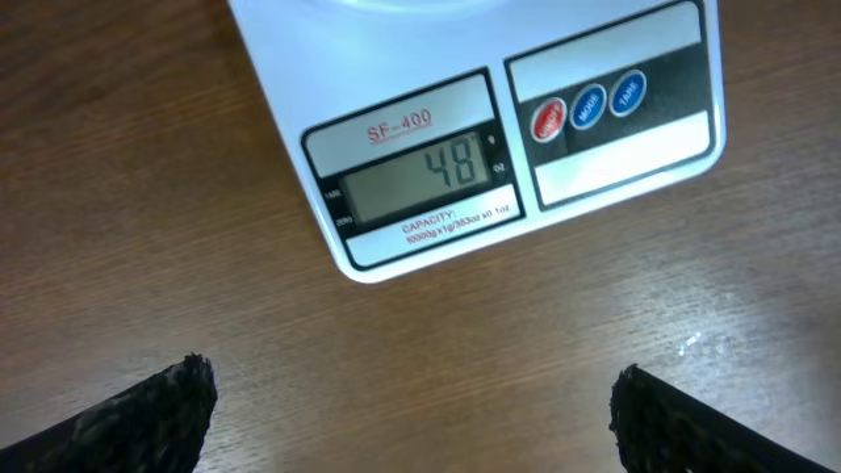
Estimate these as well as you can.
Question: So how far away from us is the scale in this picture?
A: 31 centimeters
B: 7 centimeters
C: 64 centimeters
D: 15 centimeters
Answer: D

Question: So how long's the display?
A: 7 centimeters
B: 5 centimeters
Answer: B

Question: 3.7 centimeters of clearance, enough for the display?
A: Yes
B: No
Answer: A

